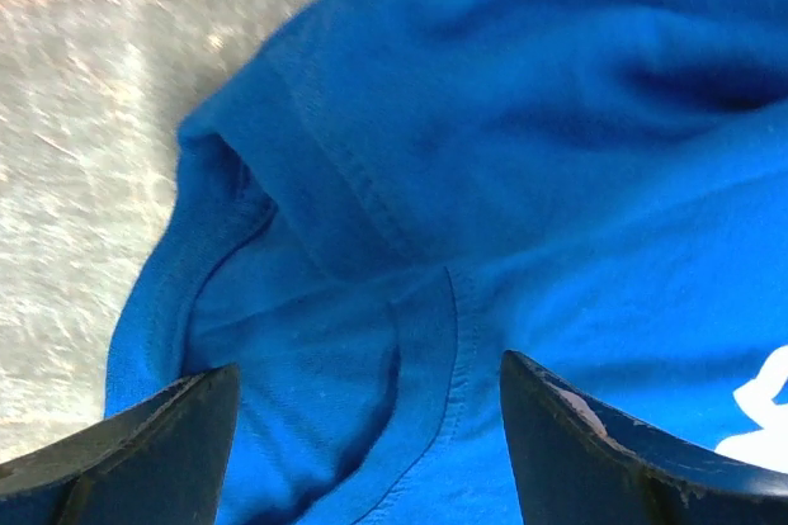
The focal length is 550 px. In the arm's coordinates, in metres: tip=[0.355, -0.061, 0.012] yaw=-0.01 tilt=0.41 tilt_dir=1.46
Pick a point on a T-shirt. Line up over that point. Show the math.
T-shirt: pixel (567, 176)
Where the gripper would land: (365, 358)
Offset right in the image ≈ 0.048 m
Offset up in the image ≈ 0.050 m
Image right, in the arm's axes = (cos(yaw), sin(yaw)) = (cos(-0.01), sin(-0.01)) = (1.000, -0.010)
Image up, in the arm's axes = (-sin(yaw), cos(yaw)) = (0.010, 1.000)
Move = offset right * image right + offset up * image up = 0.048 * (1.000, -0.010) + 0.050 * (0.010, 1.000) = (0.049, 0.050) m
Target = tip + move = (0.355, -0.061) + (0.049, 0.050) = (0.404, -0.011) m
Distance to move = sqrt(0.049^2 + 0.050^2) = 0.070 m
Already lined up (within 0.02 m)? 0.070 >= 0.02, so no
